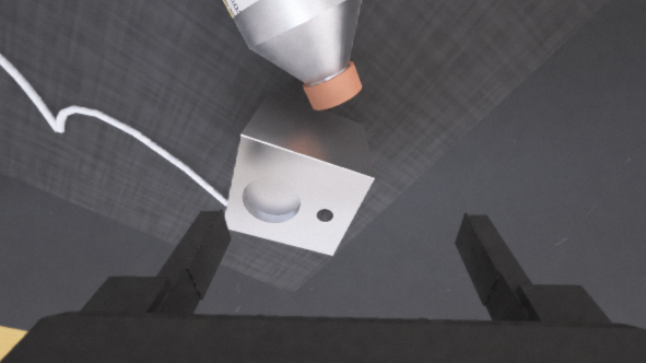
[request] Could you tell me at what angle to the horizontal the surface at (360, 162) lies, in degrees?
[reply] 90°.
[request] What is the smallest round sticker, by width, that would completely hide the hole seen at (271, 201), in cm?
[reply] 3.1 centimetres.
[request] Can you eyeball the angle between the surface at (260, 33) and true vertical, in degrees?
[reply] 57°.
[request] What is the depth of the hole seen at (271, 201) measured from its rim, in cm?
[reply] 0.7 centimetres.
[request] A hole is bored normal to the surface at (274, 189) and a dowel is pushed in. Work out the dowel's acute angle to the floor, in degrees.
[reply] 90°.
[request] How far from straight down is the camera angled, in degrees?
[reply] 34°.
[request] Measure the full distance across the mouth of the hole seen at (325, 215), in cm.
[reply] 1.0 centimetres.
